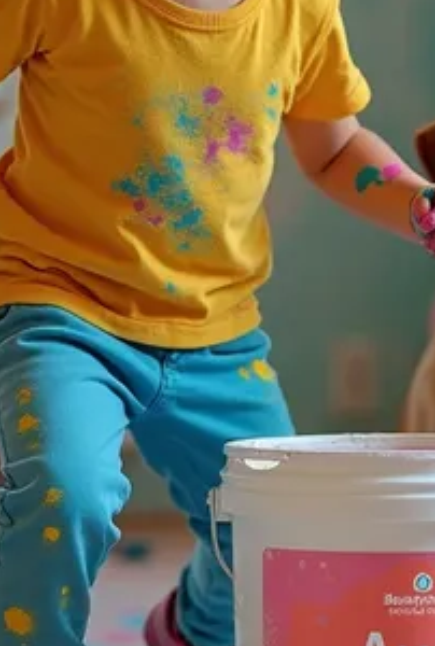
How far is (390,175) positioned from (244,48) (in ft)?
0.60

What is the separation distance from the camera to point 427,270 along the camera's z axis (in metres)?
4.19

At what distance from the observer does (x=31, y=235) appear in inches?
73.4

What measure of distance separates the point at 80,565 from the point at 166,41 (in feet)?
1.52

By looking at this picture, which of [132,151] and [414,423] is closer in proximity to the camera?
[132,151]

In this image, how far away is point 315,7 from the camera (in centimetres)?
200

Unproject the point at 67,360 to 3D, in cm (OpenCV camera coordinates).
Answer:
(-12, 3, 180)

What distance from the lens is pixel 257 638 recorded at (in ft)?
5.44

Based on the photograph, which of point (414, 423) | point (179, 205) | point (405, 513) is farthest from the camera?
point (414, 423)

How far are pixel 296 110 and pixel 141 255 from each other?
0.25 metres

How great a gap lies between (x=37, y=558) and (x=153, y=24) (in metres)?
0.48

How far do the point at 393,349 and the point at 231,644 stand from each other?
6.99ft

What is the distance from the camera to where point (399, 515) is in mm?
1584

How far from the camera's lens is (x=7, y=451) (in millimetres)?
1787

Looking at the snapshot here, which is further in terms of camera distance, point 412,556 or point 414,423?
point 414,423

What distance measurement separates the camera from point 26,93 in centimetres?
191

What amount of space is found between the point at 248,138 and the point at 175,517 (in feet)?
7.10

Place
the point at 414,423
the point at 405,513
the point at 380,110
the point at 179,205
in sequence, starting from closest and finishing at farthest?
the point at 405,513 → the point at 179,205 → the point at 414,423 → the point at 380,110

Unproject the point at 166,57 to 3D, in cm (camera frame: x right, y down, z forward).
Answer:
(-4, -23, 187)

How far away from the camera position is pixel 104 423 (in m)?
1.80

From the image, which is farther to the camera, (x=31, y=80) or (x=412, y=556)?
(x=31, y=80)

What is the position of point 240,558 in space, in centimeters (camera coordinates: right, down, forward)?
(2, 18, 170)

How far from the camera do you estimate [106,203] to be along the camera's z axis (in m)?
1.86
